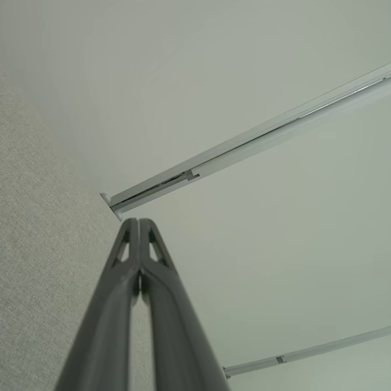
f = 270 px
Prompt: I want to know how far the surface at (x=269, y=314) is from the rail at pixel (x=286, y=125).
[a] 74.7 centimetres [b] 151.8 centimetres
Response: [a] 74.7 centimetres

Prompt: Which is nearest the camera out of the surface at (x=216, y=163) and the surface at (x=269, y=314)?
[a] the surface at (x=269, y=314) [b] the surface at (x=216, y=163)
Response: [b] the surface at (x=216, y=163)

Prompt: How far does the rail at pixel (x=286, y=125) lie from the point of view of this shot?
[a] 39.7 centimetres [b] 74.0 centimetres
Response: [b] 74.0 centimetres

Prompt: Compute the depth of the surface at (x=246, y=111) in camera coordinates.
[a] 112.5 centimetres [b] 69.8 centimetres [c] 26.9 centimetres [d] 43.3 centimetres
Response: [b] 69.8 centimetres

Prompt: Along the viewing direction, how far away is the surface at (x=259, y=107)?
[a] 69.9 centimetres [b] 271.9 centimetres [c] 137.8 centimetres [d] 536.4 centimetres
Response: [a] 69.9 centimetres

